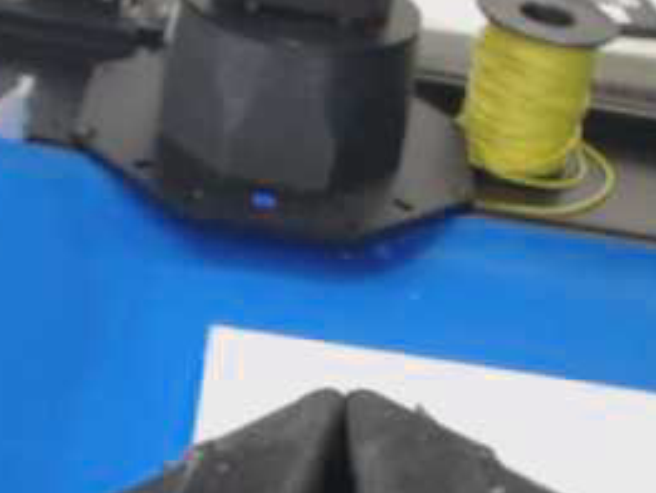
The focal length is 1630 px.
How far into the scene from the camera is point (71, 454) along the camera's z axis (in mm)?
568

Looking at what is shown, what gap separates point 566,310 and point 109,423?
22.7cm

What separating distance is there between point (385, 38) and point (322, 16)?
29mm

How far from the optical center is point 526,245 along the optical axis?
0.764 meters

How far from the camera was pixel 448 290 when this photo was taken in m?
0.714

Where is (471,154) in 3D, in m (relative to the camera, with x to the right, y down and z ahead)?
(0.071, -0.045, 0.811)

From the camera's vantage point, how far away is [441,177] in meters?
0.764

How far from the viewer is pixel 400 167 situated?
2.503 ft

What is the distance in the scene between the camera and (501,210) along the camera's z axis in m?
0.784

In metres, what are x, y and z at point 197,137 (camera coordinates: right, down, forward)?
(-0.057, -0.047, 0.717)

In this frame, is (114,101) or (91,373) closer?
(91,373)

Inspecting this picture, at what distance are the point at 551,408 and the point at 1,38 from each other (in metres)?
0.390

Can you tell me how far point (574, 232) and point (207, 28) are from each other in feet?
0.694

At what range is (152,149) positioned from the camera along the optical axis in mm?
740

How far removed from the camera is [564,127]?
2.598 feet

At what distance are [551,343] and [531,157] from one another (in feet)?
0.444

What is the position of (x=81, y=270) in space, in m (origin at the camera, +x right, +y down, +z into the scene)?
(-0.102, 0.010, 0.679)

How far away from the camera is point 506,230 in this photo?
0.774 m

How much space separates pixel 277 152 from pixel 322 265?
0.053 metres
